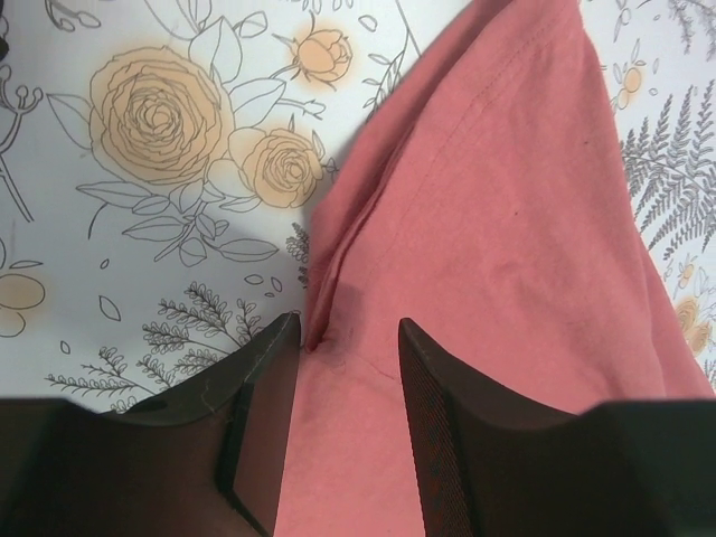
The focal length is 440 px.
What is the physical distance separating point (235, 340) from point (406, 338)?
7.1cm

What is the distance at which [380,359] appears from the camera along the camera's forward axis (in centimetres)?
18.7

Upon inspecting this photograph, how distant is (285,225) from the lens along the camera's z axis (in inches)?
6.17

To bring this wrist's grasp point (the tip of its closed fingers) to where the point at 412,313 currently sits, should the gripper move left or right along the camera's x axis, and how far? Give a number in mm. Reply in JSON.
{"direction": "right", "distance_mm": 29}

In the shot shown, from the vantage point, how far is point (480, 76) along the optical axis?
0.535 feet

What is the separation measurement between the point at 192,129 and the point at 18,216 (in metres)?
0.054

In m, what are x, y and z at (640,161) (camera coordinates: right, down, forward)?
(0.159, -0.061, 0.237)

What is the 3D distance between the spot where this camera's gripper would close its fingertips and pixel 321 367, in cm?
3.3

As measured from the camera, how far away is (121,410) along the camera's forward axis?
0.491 ft

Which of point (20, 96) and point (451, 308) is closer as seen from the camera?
point (20, 96)

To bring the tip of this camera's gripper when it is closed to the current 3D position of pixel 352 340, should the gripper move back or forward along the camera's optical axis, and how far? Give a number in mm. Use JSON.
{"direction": "forward", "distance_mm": 25}

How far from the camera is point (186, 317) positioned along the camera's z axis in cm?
15.0

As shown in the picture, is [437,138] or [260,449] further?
[437,138]

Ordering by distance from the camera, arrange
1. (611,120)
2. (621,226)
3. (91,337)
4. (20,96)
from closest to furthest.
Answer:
(20,96)
(91,337)
(611,120)
(621,226)

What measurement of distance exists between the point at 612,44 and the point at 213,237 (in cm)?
20.0

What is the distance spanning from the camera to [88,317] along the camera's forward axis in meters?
0.136

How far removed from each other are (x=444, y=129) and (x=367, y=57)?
0.126 ft

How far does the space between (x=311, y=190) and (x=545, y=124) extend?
4.08 inches

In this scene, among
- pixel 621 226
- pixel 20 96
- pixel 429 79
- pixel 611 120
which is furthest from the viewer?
pixel 621 226

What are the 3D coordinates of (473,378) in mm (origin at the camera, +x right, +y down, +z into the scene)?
(26, 22, 90)

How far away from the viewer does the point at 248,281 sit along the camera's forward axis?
157mm

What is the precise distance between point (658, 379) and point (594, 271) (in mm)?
102

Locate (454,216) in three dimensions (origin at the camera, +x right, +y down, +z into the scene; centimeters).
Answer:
(4.4, -2.4, 18.4)

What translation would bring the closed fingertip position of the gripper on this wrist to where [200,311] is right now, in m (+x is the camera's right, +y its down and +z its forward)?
(-0.050, -0.004, 0.003)

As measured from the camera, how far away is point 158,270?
142 mm

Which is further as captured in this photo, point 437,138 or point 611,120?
point 611,120

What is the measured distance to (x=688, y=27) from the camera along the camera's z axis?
8.73 inches
